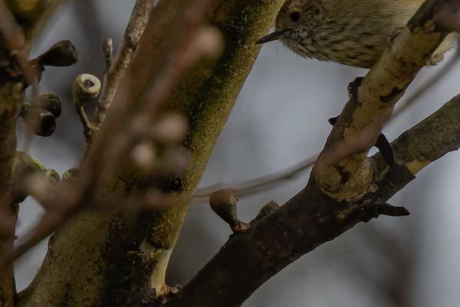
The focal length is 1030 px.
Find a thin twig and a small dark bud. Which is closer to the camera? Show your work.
Thin twig: at (309, 161), depth ≈ 30.7 cm
Small dark bud: at (227, 208), depth ≈ 37.6 cm
Depths: 30.7 < 37.6
Answer: thin twig
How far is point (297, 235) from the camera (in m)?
0.372
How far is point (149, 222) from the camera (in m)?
0.369
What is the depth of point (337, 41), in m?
0.519
